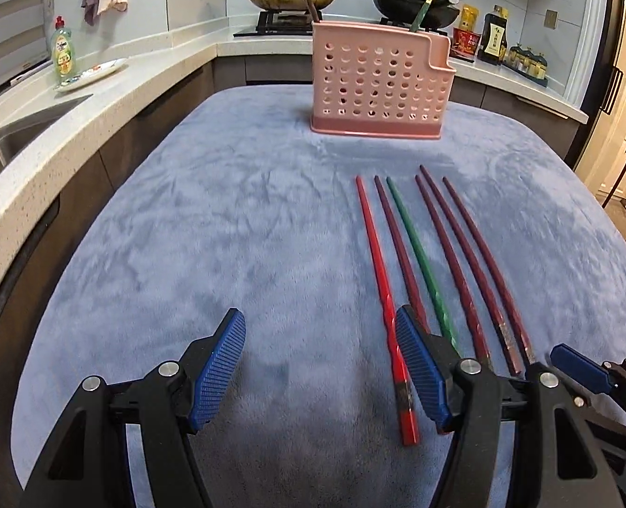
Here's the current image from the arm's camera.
Q: Of the bright red chopstick at (383, 295) and the point at (150, 231), is the latter farther from the camera?
A: Yep.
Q: Of the point at (497, 107) and the point at (488, 198), is the latter farther from the camera?
A: Nope.
Q: Of the point at (503, 42) and the point at (363, 253), is the latter farther from the camera?
A: Nope.
